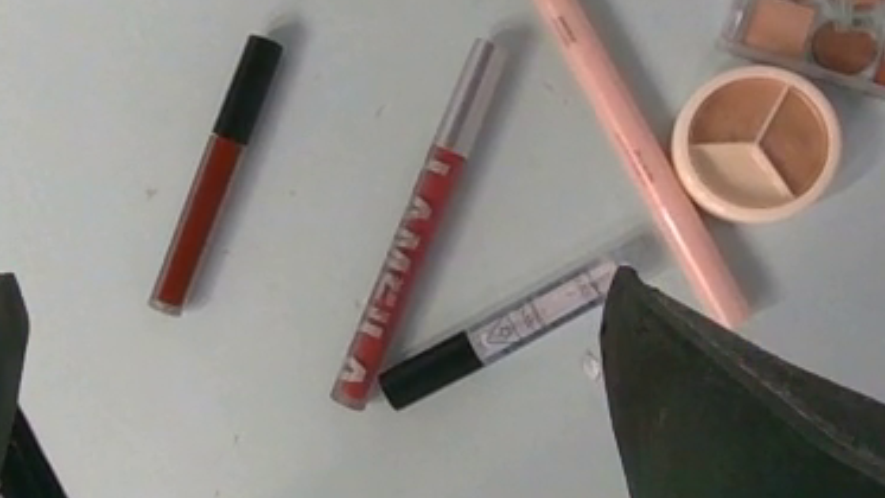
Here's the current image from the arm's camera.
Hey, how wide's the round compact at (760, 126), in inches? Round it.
roughly 2in

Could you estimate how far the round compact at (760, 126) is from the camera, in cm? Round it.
roughly 32cm

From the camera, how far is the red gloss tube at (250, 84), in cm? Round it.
roughly 37cm

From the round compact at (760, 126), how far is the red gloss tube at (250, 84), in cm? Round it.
roughly 17cm

